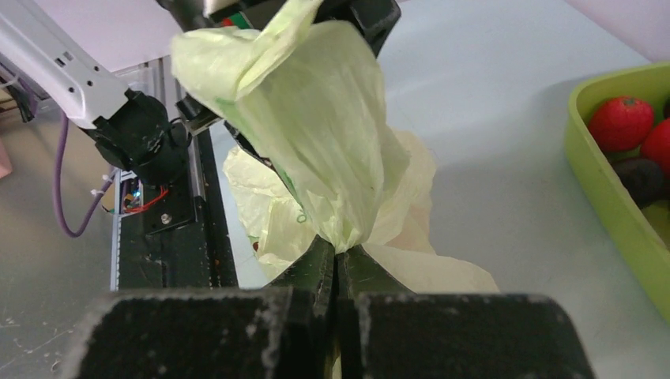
### Please compute the straight-line distance between the lime-green tray @ (607, 197) and the spot at pixel (144, 35). I need it in mm. A rough figure will do.
793

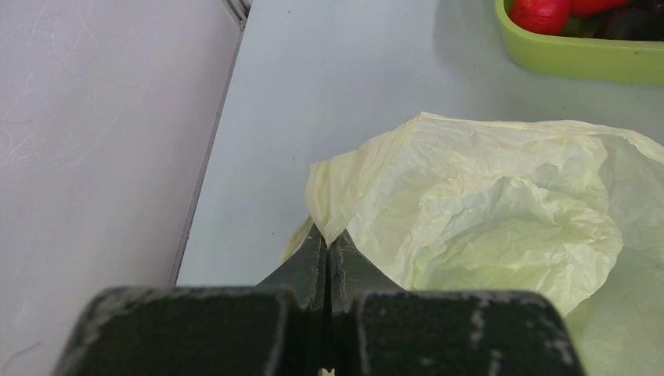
### Please compute the straight-line distance between the spot at pixel (155, 188) and the bag @ (501, 204). I need it in mm. A rough figure will do.
448

